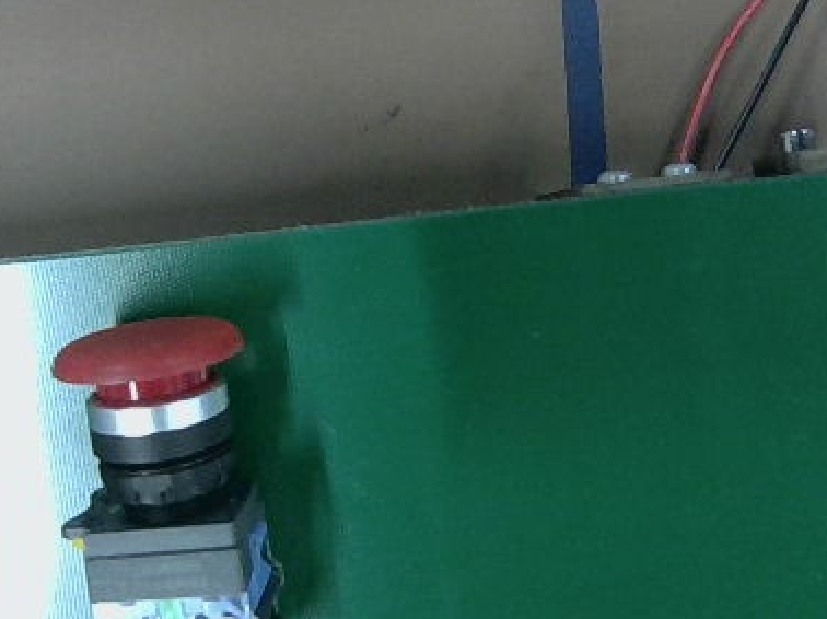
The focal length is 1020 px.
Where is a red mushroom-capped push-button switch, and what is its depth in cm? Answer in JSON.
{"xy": [143, 361], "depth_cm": 21.1}
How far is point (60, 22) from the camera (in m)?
0.298
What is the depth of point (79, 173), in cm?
30.2
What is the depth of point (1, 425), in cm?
23.8
